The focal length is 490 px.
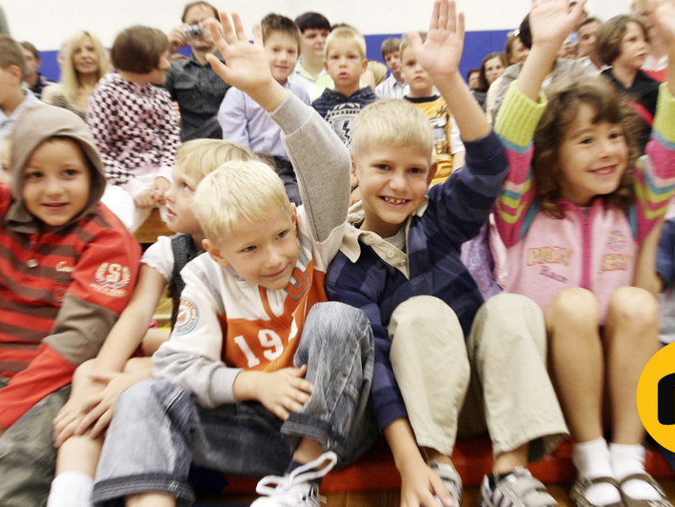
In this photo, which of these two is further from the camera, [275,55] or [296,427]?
[275,55]

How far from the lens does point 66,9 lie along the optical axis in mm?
5018

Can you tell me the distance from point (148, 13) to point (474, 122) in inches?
201

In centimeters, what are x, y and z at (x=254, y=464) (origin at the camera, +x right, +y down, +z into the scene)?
(-15, 38, 89)

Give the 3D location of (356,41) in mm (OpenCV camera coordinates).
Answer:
(85, -935, 2151)

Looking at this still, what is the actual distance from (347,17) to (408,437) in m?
5.03

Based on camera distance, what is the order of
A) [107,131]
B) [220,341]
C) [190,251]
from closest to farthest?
[220,341], [190,251], [107,131]

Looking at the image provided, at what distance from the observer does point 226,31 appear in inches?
35.3

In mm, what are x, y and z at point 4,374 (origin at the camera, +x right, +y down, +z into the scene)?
(-701, 254, 1051)

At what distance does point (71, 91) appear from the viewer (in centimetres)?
235

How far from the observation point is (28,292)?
1065 mm

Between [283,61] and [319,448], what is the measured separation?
70.6 inches

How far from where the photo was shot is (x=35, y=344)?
1.06 m

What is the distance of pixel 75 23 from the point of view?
5.03 meters

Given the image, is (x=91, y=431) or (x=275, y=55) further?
(x=275, y=55)

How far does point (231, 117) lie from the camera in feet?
6.73

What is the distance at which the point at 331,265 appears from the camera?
102 centimetres

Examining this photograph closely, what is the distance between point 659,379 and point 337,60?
176cm

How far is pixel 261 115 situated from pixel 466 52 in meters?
3.74

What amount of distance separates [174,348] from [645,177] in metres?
1.01

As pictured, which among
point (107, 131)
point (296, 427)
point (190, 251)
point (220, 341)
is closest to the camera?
point (296, 427)

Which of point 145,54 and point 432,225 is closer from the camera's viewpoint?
point 432,225

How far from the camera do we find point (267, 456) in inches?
35.4
